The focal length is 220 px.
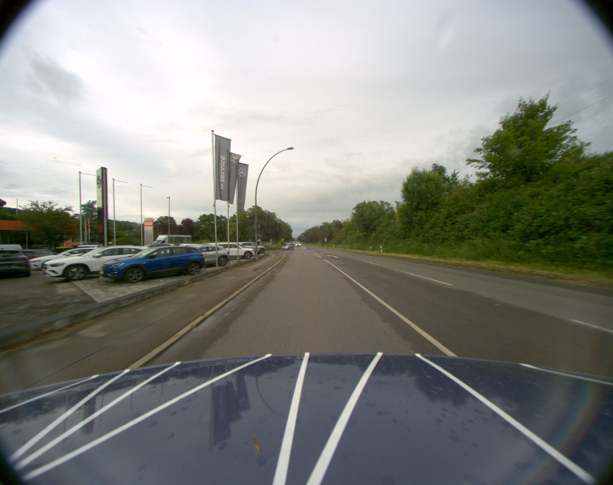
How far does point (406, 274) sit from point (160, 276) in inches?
457

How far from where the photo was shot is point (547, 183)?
12599 mm

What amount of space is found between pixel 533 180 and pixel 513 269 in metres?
8.87

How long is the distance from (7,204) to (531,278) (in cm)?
5061

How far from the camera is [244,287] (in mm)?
8086

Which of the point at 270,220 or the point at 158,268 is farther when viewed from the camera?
the point at 270,220

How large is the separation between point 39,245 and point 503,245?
173ft

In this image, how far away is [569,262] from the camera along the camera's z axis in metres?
8.55

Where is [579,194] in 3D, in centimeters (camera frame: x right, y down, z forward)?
(1211, -225, 958)

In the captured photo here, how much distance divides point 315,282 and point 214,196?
9890 millimetres

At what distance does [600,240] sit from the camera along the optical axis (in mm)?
7691

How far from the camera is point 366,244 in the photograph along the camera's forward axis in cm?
3621

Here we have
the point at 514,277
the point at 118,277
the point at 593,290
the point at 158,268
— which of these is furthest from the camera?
the point at 158,268

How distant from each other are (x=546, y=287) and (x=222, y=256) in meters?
16.2

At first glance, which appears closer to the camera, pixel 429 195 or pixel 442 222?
pixel 442 222

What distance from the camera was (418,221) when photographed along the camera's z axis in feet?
74.0

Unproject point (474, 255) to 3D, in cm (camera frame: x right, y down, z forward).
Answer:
(1012, 65, 1304)

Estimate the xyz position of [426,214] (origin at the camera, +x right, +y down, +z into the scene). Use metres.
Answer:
(12.07, -3.12, 21.87)

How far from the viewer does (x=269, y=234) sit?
49204mm

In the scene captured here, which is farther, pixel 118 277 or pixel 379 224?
pixel 379 224

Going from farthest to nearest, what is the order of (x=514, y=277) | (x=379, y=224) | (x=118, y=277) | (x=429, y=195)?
(x=379, y=224)
(x=429, y=195)
(x=118, y=277)
(x=514, y=277)

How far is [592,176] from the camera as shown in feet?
29.9

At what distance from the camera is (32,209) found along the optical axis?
2559 cm
